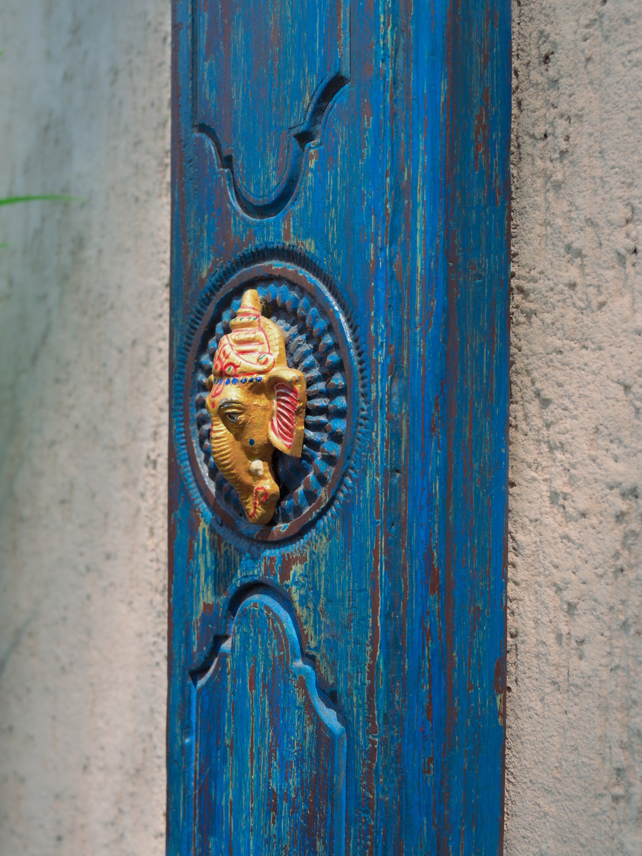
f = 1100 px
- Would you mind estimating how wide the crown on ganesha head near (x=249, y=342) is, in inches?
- I'd say 1.6 inches.
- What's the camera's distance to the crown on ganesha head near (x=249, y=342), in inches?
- It's about 19.9 inches away.
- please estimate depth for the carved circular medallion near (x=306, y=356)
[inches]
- Estimated at 19.7 inches.
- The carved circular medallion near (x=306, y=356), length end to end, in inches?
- Looks like 5.0 inches.
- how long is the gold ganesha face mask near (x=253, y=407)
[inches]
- around 4.2 inches
